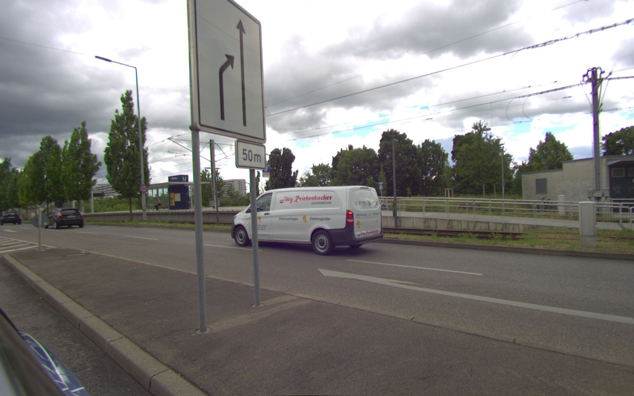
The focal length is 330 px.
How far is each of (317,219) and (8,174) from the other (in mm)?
66979

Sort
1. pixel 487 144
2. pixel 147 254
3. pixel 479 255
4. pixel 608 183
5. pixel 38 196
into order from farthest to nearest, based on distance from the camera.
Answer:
1. pixel 38 196
2. pixel 487 144
3. pixel 608 183
4. pixel 147 254
5. pixel 479 255

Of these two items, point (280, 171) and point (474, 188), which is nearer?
point (474, 188)

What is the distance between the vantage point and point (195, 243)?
12.6 metres

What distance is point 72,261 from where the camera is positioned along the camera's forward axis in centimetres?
797

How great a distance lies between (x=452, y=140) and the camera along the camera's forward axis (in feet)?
145

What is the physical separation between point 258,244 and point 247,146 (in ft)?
22.2

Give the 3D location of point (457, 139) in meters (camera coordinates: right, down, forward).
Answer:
(19.32, -7.40, 43.84)

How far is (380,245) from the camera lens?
7.98 metres

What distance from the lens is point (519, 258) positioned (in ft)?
25.7

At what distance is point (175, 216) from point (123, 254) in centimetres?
2317

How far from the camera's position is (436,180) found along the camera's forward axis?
4485 centimetres

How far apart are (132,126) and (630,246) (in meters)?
30.8

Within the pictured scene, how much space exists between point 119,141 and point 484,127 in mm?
31131

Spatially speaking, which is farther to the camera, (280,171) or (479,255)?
(280,171)

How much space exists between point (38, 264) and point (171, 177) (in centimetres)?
2915

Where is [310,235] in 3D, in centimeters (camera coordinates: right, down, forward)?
(-5, 103, 914)

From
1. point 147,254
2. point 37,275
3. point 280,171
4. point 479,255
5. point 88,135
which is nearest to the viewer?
point 37,275

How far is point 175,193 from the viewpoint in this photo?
3482 centimetres

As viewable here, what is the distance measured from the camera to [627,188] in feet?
73.4

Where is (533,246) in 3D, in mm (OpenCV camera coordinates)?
(5877, 1282, 8766)

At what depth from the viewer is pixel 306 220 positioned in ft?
30.2

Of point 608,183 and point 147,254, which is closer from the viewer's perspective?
point 147,254
